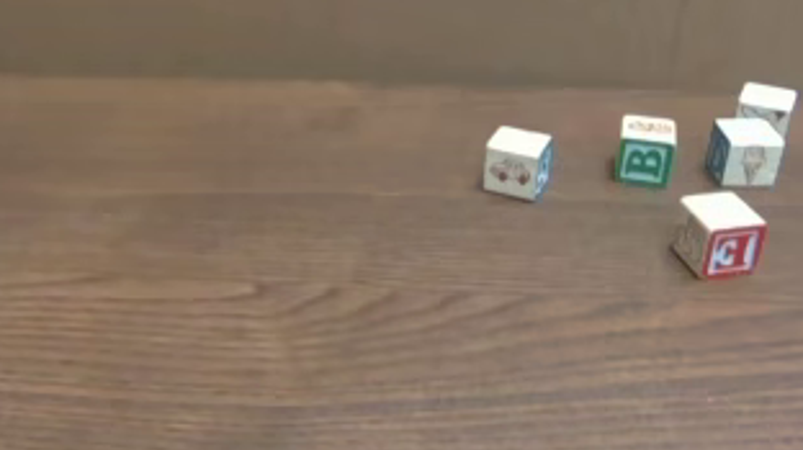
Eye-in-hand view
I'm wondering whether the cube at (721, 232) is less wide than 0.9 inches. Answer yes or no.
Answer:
no
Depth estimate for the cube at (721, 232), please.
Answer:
39.5 centimeters
